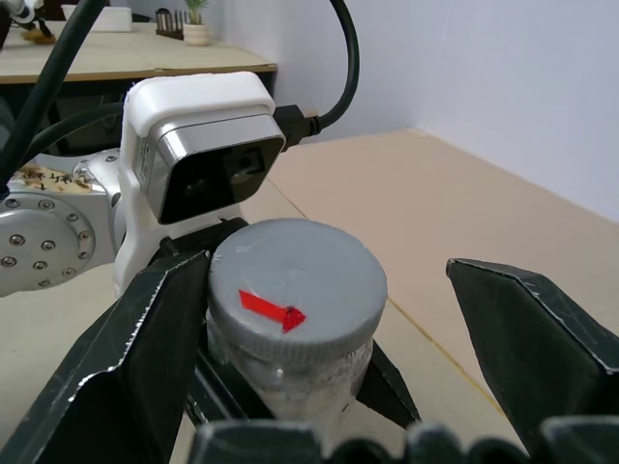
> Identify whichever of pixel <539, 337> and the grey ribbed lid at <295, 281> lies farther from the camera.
The grey ribbed lid at <295, 281>
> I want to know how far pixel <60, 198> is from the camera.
0.164 meters
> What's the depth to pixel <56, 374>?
0.058 meters
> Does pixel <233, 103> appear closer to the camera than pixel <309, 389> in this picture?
No
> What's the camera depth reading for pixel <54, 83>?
0.110 meters
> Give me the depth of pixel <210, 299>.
0.097 meters
